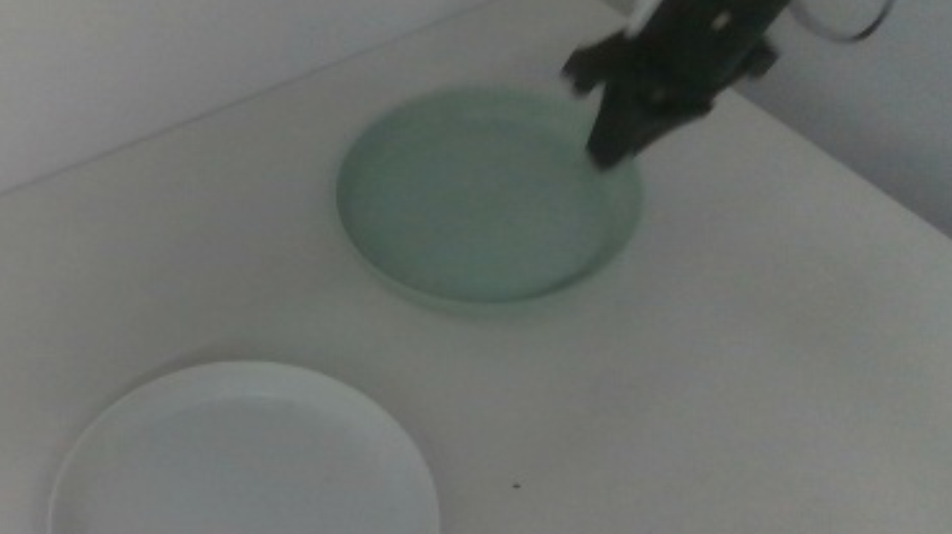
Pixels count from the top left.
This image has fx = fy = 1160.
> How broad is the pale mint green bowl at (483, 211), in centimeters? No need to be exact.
19 centimeters, roughly.
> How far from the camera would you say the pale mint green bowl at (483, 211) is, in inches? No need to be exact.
Somewhere near 28 inches.
